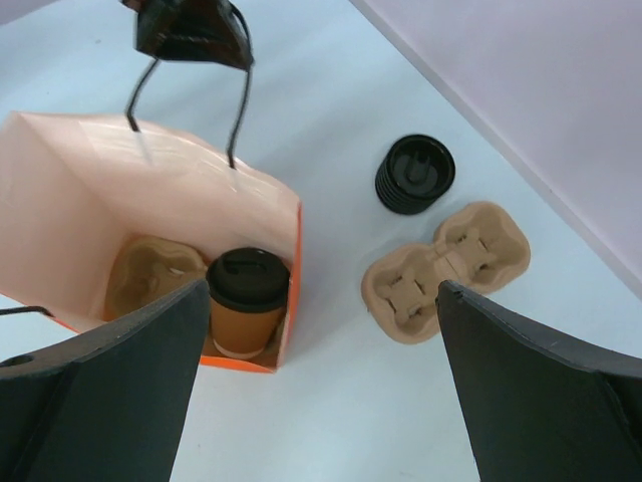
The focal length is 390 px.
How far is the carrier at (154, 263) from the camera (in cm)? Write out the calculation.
Actual size ≈ 10.3 cm
Endpoints: (107, 286), (191, 247)
Size in the image = √((191 − 107)² + (286 − 247)²) = 93 px
Distance from the camera = focal length × actual size / size in the image = 390 × 10.3 / 93 = 43.2 cm
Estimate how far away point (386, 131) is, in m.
0.583
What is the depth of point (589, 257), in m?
0.552
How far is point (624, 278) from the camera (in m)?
0.550
